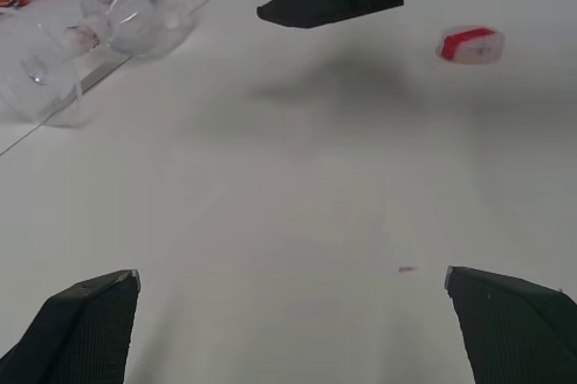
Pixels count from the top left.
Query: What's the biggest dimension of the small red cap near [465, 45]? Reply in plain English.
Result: Somewhere around 1.7 inches.
